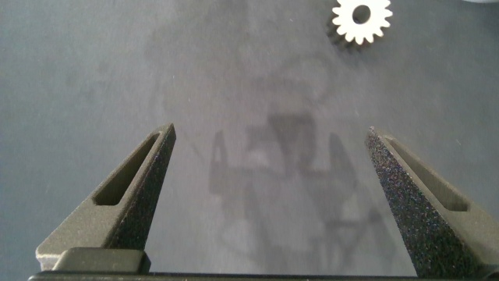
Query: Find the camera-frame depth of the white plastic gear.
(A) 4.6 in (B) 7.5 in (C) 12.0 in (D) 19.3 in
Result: B
